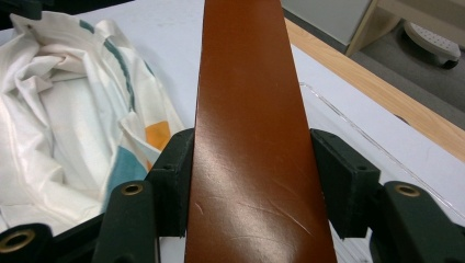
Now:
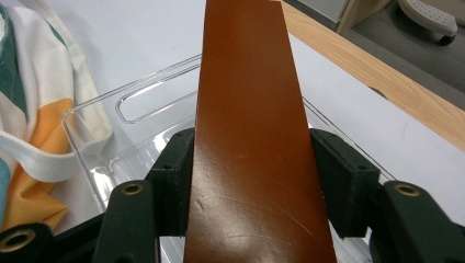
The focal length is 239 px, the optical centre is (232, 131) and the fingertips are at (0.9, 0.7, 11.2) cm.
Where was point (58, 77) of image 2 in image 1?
[154, 103]
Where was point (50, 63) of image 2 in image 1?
[147, 91]
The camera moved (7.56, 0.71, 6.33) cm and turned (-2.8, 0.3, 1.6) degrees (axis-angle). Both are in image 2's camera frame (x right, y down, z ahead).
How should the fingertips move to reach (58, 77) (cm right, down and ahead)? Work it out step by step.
In image 1: (154, 103)
Lens distortion: small
Corrected for the turn = (154, 103) rotated by (2.8, -0.3, -1.6) degrees = (151, 93)
Parallax in x = 151 - 58 = 93 px
Pixels from centre = 151 - 232 = -81 px
Depth = (focal length · move right - pixels from centre · move ahead) / parallax = (239 · 7.56 - (-81) · 6.33) / 93 = (1806.84 - (-512.73)) / 93 = 2319.57 / 93 = 24.9 cm
Right of the camera ≈ -18.3 cm
Down from the camera ≈ -5.7 cm
Offset = (right, down, depth) - fingertips = (-18.3, -5.7, 24.9) - (0.9, 0.7, 11.2) = (-19.2, -6.4, 13.7) cm
Is that point where the fingertips would close? no
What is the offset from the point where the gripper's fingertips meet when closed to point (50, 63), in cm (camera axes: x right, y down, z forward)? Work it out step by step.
In image 1: (147, 91)
Lens distortion: small
Corrected for the turn = (147, 91) rotated by (2.8, -0.3, -1.6) degrees = (144, 81)
Parallax in x = 144 - 50 = 94 px
Pixels from centre = 144 - 232 = -88 px
Depth = (focal length · move right - pixels from centre · move ahead) / parallax = (239 · 7.56 - (-88) · 6.33) / 94 = (1806.84 - (-557.04)) / 94 = 2363.88 / 94 = 25.1 cm
Right of the camera ≈ -19.2 cm
Down from the camera ≈ -7.3 cm
Offset = (right, down, depth) - fingertips = (-19.2, -7.3, 25.1) - (0.9, 0.7, 11.2) = (-20.1, -8.0, 13.9) cm
Is that point where the fingertips would close? no
